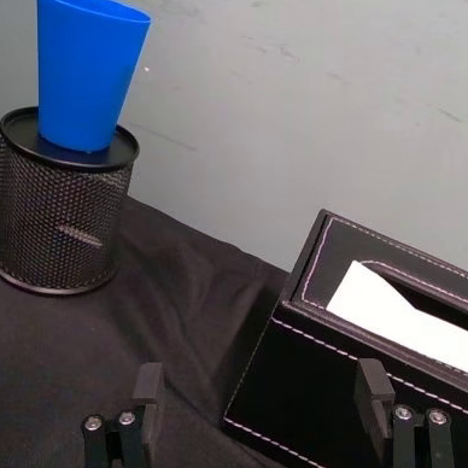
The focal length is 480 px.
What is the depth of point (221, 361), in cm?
30.6
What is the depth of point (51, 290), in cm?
30.4
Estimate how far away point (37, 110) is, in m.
0.31
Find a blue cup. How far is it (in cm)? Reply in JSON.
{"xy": [91, 35], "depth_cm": 24.5}
